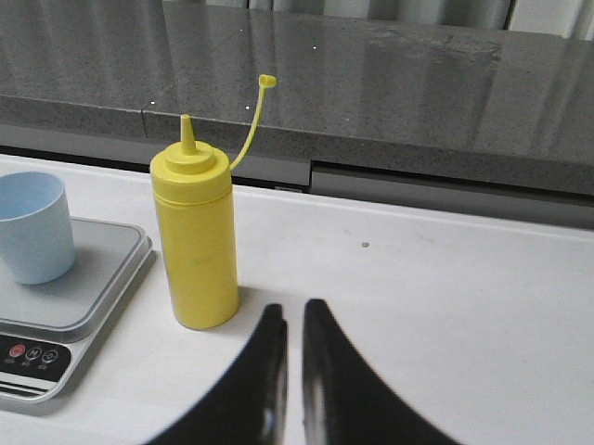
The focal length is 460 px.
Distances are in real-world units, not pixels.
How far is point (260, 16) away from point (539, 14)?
1.972 feet

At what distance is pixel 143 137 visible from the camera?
61.3 centimetres

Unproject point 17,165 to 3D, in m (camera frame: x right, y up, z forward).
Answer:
(-0.392, 0.066, 0.652)

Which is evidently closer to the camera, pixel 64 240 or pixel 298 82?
pixel 64 240

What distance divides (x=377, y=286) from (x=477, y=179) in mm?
192

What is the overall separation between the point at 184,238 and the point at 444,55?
0.68 meters

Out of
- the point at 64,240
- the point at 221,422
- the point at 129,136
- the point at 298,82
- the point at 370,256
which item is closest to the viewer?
the point at 221,422

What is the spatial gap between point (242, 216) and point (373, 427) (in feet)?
1.70

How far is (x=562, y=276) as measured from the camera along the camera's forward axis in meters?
0.51

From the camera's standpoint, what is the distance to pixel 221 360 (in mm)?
402

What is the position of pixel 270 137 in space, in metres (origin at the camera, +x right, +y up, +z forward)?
(-0.030, 0.094, 0.576)

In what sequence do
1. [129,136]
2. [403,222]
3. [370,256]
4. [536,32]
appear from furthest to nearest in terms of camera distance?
[536,32] → [129,136] → [403,222] → [370,256]

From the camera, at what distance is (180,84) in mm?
671

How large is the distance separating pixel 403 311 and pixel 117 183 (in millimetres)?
411

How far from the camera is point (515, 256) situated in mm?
531

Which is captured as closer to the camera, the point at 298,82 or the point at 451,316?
the point at 451,316

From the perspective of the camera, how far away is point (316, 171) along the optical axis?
0.61 meters

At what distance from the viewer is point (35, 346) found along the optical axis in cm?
38.3

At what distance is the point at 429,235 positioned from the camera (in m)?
0.56

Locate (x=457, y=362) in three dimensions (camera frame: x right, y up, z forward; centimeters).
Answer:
(14.5, -13.5, 41.0)

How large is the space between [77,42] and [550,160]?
0.77 metres

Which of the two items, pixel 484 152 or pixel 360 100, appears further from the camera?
pixel 360 100

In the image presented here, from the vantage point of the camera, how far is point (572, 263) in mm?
524
